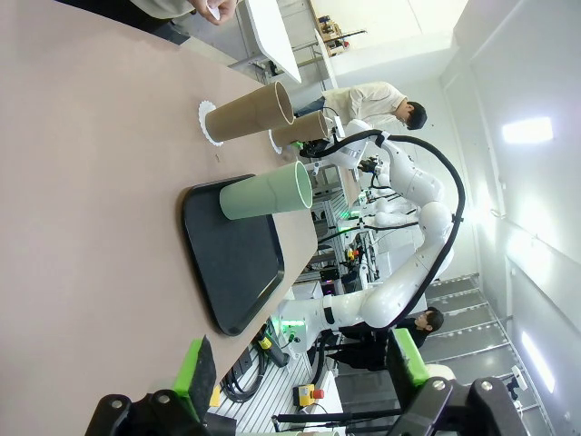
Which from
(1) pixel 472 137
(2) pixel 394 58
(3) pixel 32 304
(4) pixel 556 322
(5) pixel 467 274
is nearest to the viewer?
(3) pixel 32 304

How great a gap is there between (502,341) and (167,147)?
4601 mm

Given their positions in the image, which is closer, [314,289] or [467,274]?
[314,289]

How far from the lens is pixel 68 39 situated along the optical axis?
0.31 m

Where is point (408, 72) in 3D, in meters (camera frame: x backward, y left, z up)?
(-4.106, -1.688, 2.076)

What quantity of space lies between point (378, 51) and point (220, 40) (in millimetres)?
1935

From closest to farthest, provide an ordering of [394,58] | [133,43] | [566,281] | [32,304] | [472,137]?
1. [32,304]
2. [133,43]
3. [566,281]
4. [394,58]
5. [472,137]

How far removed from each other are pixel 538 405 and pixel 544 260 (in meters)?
1.54

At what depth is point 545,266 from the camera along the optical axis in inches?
102.98

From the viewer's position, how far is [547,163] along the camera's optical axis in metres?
2.32

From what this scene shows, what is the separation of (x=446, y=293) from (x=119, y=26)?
5.68m

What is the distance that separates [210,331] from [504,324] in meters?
4.69

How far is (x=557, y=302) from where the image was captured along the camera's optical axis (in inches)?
93.01

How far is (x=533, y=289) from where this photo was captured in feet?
9.92

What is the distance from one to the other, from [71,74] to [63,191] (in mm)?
149

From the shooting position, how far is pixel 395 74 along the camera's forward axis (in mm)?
4116

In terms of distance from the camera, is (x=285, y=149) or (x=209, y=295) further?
(x=285, y=149)

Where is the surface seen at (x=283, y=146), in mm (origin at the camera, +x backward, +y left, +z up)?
(-997, 13, 225)

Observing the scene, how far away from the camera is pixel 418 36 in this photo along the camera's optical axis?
3437mm

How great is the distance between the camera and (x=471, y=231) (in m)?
4.86

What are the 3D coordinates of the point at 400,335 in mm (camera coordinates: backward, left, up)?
(-109, -41, -41)

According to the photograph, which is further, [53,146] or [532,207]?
[532,207]

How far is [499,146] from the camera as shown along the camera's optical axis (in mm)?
3318
